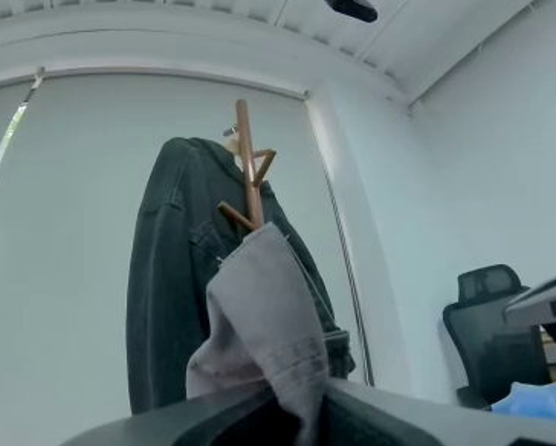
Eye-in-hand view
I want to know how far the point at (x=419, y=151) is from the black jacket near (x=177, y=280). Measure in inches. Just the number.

79

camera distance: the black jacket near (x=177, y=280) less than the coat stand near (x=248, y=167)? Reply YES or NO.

YES

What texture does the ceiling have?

Ribbed, with parallel ridges

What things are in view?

Dark jacket, wooden coat stand, greyish fabric, office chair, window blind, gripper

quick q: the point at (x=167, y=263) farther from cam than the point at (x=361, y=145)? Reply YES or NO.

NO

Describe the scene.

A dark jacket hangs on a wooden coat stand in front of a large pale blind, with a greyish piece of fabric held in front of it at the gripper. To the right, a black office chair stands by a white wall, with something blue near the bottom corner. The ceiling above is white and ribbed.

